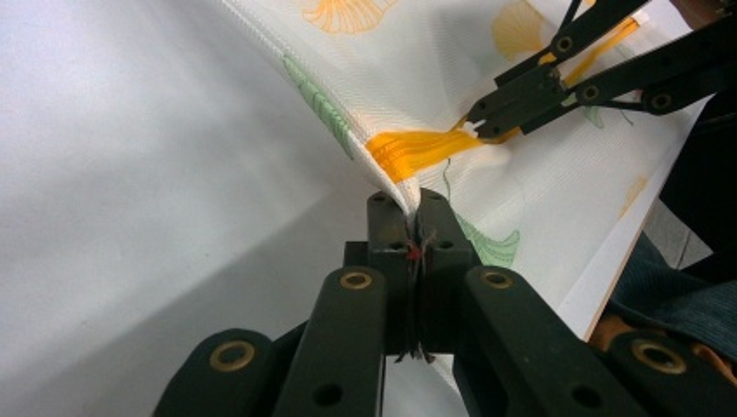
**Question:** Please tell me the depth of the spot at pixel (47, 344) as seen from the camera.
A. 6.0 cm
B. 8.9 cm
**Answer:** B. 8.9 cm

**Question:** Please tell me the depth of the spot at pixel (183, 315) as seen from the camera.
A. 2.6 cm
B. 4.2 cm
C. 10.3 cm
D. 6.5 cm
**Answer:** C. 10.3 cm

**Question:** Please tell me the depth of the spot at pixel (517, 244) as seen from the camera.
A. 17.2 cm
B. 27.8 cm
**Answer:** A. 17.2 cm

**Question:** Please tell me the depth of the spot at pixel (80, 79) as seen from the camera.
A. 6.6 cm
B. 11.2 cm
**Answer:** B. 11.2 cm

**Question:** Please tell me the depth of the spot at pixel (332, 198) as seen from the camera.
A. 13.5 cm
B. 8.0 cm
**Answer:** A. 13.5 cm

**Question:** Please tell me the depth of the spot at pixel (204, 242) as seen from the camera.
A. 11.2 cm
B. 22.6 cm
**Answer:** A. 11.2 cm

